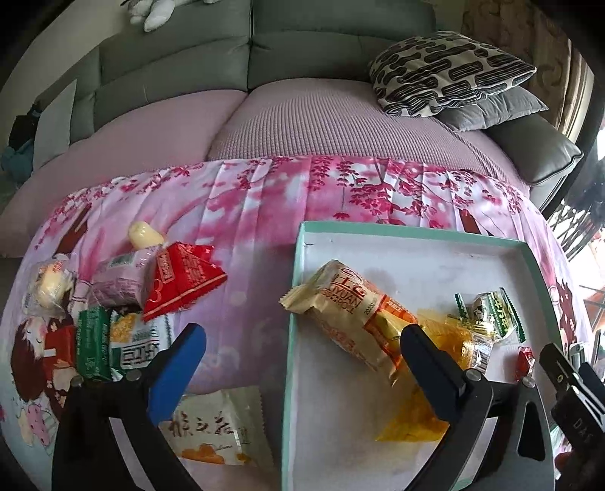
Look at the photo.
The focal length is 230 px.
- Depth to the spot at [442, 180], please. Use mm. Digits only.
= 287
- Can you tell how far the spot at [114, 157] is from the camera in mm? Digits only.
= 381
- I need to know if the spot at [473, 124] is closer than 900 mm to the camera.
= Yes.
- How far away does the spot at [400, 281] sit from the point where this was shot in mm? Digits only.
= 196
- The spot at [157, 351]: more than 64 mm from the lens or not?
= Yes.
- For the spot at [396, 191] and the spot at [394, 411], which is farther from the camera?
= spot at [396, 191]
